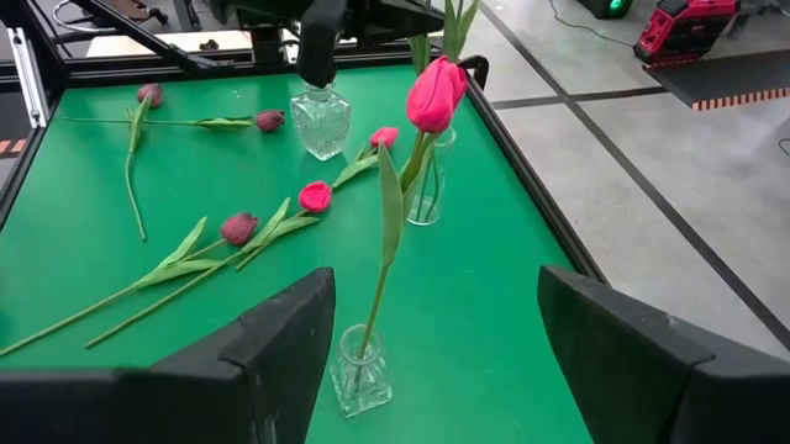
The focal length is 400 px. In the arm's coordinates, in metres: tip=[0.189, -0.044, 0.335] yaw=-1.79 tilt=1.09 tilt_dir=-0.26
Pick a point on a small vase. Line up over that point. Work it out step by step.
Small vase: pixel (361, 380)
Where the gripper would land: below the image
Offset right in the image ≈ -0.020 m
Offset up in the image ≈ 0.082 m
Image right, in the arm's axes = (cos(yaw), sin(yaw)) = (cos(-1.79), sin(-1.79)) = (-0.217, -0.976)
Image up, in the arm's axes = (-sin(yaw), cos(yaw)) = (0.976, -0.217)
Move = offset right · image right + offset up · image up = -0.020 · (-0.217, -0.976) + 0.082 · (0.976, -0.217) = (0.084, 0.002) m
Target = tip + move = (0.189, -0.044) + (0.084, 0.002) = (0.273, -0.042) m
Length of the move = √(0.084² + 0.002²) = 0.084 m
Lined up before the move (within 0.02 m)? 0.084 ≥ 0.02, so no
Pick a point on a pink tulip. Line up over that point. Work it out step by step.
Pink tulip: pixel (437, 91)
Where the gripper would land: below the image
Offset right in the image ≈ 0.019 m
Offset up in the image ≈ 0.159 m
Image right, in the arm's axes = (cos(yaw), sin(yaw)) = (cos(-1.79), sin(-1.79)) = (-0.217, -0.976)
Image up, in the arm's axes = (-sin(yaw), cos(yaw)) = (0.976, -0.217)
Move = offset right · image right + offset up · image up = 0.019 · (-0.217, -0.976) + 0.159 · (0.976, -0.217) = (0.151, -0.053) m
Target = tip + move = (0.189, -0.044) + (0.151, -0.053) = (0.340, -0.097) m
Length of the move = √(0.151² + (-0.053)²) = 0.160 m
Lined up before the move (within 0.02 m)? 0.160 ≥ 0.02, so no
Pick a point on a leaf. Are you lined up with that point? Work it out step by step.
Leaf: pixel (262, 234)
Where the gripper would land: below the image
Offset right in the image ≈ -0.156 m
Offset up in the image ≈ 0.264 m
Image right, in the arm's axes = (cos(yaw), sin(yaw)) = (cos(-1.79), sin(-1.79)) = (-0.217, -0.976)
Image up, in the arm's axes = (-sin(yaw), cos(yaw)) = (0.976, -0.217)
Move = offset right · image right + offset up · image up = -0.156 · (-0.217, -0.976) + 0.264 · (0.976, -0.217) = (0.292, 0.095) m
Target = tip + move = (0.189, -0.044) + (0.292, 0.095) = (0.481, 0.051) m
Length of the move = √(0.292² + 0.095²) = 0.307 m
Lined up (within 0.02 m)? 0.307 ≥ 0.02, so no
